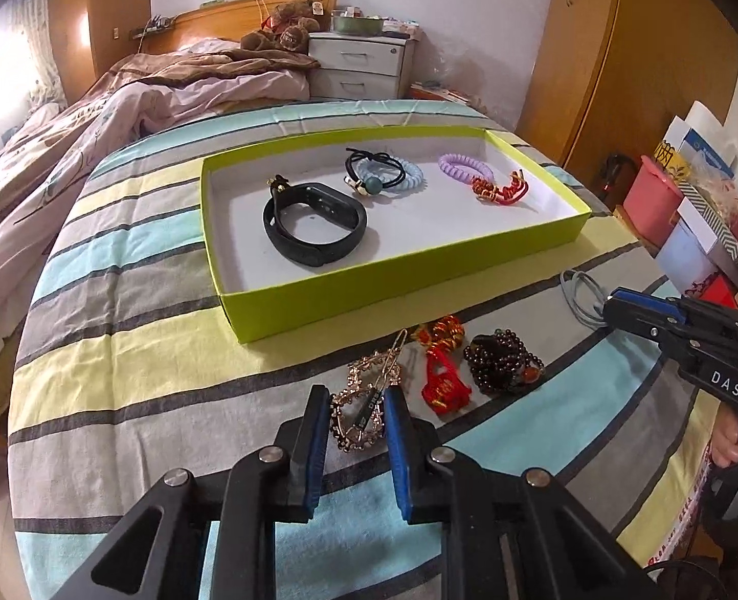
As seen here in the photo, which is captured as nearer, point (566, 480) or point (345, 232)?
point (566, 480)

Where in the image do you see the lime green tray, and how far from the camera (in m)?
(398, 282), 0.156 m

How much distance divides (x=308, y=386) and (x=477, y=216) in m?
0.18

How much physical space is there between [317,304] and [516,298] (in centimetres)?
12.0

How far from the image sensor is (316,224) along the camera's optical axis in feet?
0.64

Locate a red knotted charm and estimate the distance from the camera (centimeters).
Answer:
[443,379], 13.3 centimeters

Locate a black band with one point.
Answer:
(313,231)

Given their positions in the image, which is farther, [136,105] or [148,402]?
[136,105]

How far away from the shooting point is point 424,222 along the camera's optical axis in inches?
8.26

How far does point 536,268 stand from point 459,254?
80mm

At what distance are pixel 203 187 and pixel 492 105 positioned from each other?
171.9 cm

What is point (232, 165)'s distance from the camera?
208 mm

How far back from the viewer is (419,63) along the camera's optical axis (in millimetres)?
1239

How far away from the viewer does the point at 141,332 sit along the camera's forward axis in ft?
0.43

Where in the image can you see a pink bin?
(651, 200)

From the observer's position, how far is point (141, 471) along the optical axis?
0.09m

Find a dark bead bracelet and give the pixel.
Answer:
[503, 358]

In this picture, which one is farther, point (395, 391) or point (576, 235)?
point (576, 235)

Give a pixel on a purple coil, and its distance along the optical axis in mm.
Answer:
[454,160], 278 mm

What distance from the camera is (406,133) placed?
0.26 metres

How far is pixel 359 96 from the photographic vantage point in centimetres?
112.3

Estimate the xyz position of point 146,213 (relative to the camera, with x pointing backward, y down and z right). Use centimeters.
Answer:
(-19.7, -7.1, -17.6)

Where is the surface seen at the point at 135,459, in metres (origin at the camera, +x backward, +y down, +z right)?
(-0.095, 0.068, -0.100)
